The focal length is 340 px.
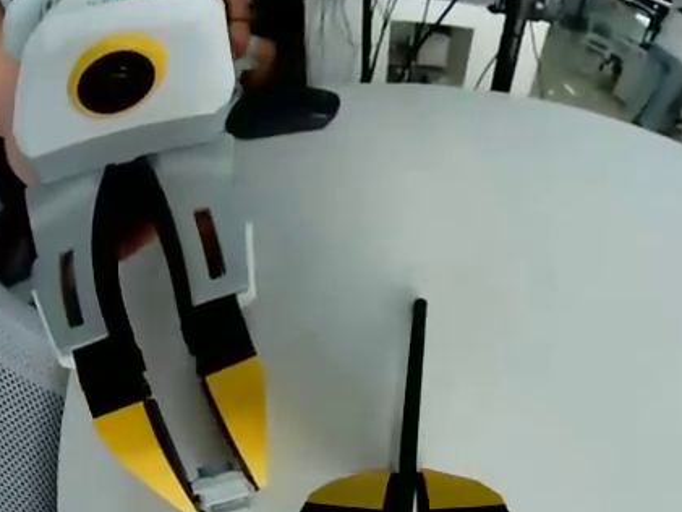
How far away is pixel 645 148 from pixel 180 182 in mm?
493

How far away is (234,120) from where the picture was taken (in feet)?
0.893

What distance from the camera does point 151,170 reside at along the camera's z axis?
10.9 cm

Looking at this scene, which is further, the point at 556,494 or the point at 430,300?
the point at 430,300

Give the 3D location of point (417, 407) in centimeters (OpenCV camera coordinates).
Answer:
(2.9, 5.8, 12.1)

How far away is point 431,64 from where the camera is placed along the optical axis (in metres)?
2.094

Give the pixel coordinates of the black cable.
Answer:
(413, 373)

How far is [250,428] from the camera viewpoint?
0.103 meters

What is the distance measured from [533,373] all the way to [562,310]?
0.045 meters

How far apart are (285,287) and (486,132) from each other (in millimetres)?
228

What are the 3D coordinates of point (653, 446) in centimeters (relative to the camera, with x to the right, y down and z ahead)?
(15.0, 8.8, 9.4)

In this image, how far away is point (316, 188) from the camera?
22.5cm

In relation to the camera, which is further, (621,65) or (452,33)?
(621,65)

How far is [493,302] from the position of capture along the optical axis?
0.158 meters

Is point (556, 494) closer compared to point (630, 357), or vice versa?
point (556, 494)

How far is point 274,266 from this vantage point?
0.596 ft

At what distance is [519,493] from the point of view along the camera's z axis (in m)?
0.097

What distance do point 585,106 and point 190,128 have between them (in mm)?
3179
